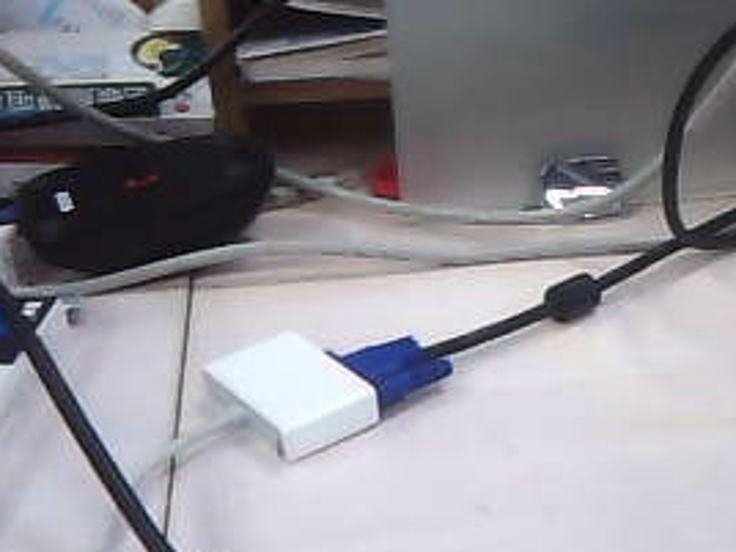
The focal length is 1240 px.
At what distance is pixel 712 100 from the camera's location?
1.880ft

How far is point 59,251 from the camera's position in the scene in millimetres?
565

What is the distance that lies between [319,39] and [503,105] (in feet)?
0.342

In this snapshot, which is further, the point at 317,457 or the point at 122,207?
the point at 122,207

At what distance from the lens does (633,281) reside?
53.7 centimetres

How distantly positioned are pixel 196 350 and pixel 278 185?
0.517 ft

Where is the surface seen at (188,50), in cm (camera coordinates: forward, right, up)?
(65.0, -8.8, 11.1)

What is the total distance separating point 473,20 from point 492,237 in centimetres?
9.8

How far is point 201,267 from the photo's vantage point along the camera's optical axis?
578mm

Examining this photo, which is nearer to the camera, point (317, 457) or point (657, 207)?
point (317, 457)

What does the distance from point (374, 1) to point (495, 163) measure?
10.2 centimetres

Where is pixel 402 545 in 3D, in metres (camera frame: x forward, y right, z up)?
(0.386, 0.010, -0.084)

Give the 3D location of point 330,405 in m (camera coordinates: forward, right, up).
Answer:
(0.436, -0.013, -0.045)

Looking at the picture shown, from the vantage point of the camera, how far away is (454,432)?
0.441m

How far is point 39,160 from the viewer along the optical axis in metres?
0.614

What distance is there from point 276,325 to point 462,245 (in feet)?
0.341

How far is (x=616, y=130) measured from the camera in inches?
23.40

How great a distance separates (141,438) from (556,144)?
25.3 cm

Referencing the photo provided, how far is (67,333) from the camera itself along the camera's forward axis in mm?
525

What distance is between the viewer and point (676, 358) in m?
0.476
